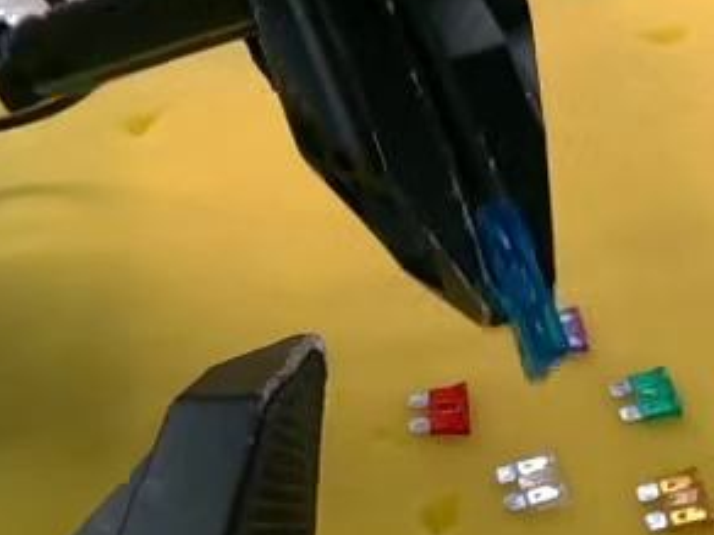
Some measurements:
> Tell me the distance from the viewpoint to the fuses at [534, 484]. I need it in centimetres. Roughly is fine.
28
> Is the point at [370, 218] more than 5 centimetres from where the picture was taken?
yes
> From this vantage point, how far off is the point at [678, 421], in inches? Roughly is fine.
11
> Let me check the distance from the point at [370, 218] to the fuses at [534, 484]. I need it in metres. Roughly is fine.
0.17
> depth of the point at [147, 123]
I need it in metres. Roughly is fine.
0.43
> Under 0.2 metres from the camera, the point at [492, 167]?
yes
